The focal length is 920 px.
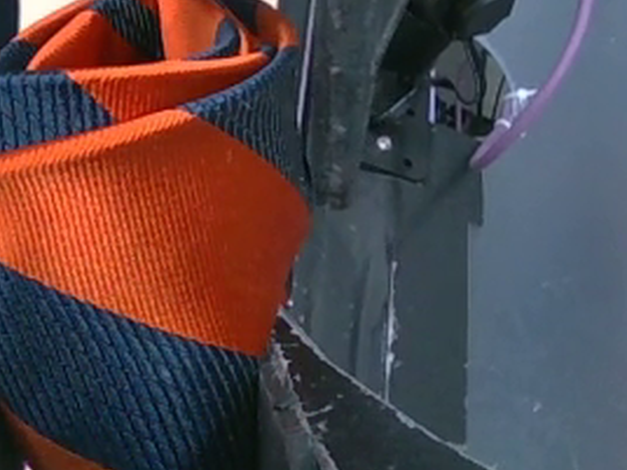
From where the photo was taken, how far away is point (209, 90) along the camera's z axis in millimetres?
103

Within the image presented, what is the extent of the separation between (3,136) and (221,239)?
0.027 meters

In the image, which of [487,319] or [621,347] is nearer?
[487,319]

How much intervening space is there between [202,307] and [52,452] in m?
0.026

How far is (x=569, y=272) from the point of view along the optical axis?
24.24 inches

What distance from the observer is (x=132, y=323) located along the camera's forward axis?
10.2 centimetres

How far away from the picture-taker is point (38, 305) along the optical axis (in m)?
0.099

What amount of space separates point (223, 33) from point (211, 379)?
0.158 feet

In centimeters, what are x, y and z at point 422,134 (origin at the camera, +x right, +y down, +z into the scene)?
(6.9, -6.6, 60.2)

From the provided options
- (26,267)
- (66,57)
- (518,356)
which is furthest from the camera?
(518,356)

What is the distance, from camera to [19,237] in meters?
0.095

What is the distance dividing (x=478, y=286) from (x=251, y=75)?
48.3 centimetres

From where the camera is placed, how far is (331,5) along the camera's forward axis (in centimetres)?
13.3

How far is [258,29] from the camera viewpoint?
0.125m

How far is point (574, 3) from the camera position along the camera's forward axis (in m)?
0.749

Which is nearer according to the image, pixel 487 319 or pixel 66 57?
pixel 66 57

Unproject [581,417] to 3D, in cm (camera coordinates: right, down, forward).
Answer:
(15.3, 10.5, 57.0)

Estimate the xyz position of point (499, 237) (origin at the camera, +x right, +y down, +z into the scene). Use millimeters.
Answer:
(115, 0, 601)

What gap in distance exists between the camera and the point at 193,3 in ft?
0.447

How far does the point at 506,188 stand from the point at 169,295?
0.542m

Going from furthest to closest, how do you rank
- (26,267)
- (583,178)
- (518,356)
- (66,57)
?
(583,178) > (518,356) > (66,57) > (26,267)

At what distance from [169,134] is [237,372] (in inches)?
1.21
